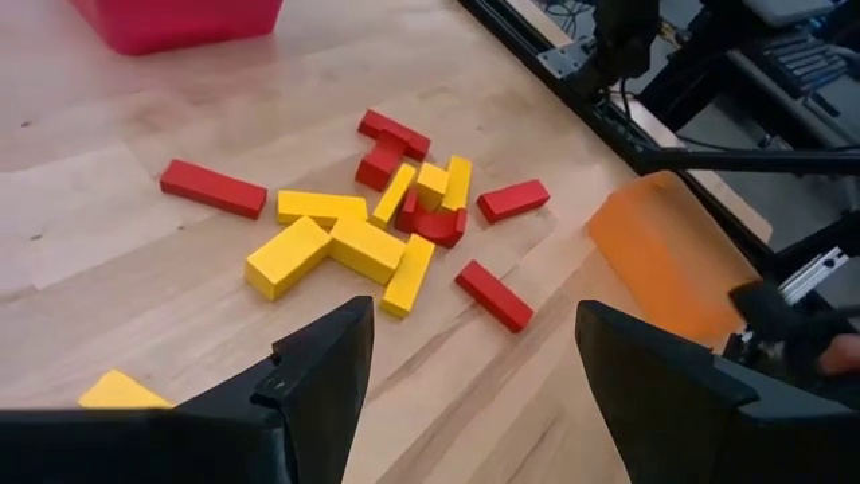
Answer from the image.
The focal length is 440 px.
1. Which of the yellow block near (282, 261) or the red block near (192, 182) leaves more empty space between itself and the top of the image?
the yellow block
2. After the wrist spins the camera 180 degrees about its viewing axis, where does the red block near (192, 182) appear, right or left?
right
